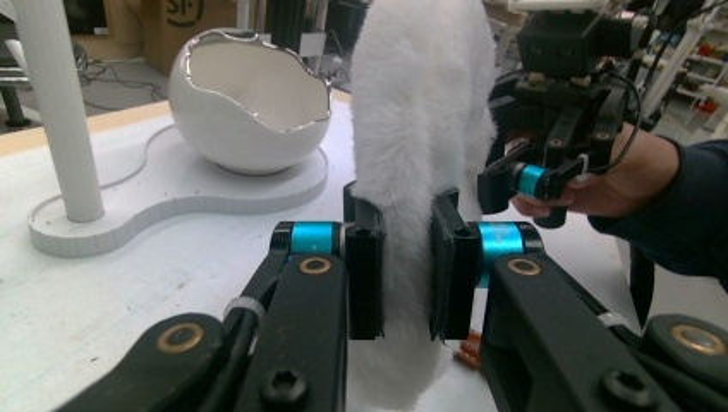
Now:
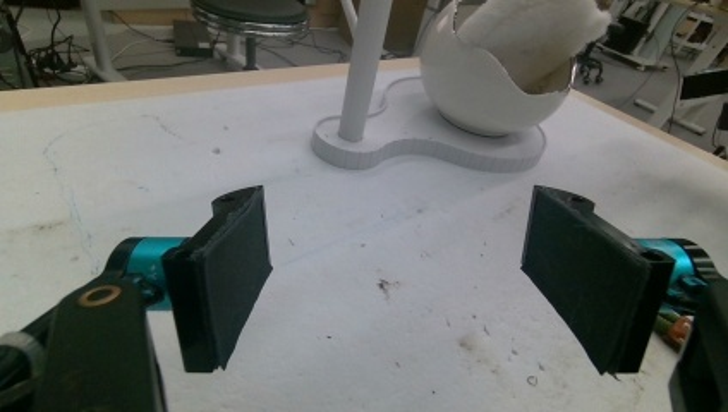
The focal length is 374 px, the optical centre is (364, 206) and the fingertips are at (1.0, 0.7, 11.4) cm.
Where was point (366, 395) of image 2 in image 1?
out of view
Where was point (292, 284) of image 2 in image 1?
out of view
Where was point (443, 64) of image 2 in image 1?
[191, 110]
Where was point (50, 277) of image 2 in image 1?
out of view
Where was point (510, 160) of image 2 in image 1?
[290, 195]
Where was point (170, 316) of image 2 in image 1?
out of view
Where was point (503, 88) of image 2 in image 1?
[255, 129]
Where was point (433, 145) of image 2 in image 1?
[200, 200]
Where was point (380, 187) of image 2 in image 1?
[130, 270]
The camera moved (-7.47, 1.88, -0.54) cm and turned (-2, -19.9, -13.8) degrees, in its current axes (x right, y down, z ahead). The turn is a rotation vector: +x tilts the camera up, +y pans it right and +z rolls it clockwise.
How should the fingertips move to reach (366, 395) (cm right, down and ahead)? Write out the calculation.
Match in image 1: out of view, so can't triangulate
Depth by eye ≈ 15.6 cm
Right of the camera = (x − centre x) × depth / focal length = (366 − 364) × 15.6 / 374 = 0.1 cm
Down from the camera = (y − centre y) × depth / focal length = (395 − 206) × 15.6 / 374 = 7.9 cm
From the fingertips = (right, down, depth) − fingertips = (0.1, 7.9, 15.6) − (1.0, 0.7, 11.4) = (-0.9, 7.2, 4.2) cm
Is that point where the fingertips would close? no
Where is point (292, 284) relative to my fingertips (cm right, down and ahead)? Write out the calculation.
Match in image 1: out of view, so can't triangulate
Depth by eye ≈ 19.2 cm
Right of the camera = (x − centre x) × depth / focal length = (292 − 364) × 19.2 / 374 = -3.7 cm
Down from the camera = (y − centre y) × depth / focal length = (284 − 206) × 19.2 / 374 = 4.0 cm
From the fingertips = (right, down, depth) − fingertips = (-3.7, 4.0, 19.2) − (1.0, 0.7, 11.4) = (-4.7, 3.3, 7.8) cm
Is that point where the fingertips would close? no
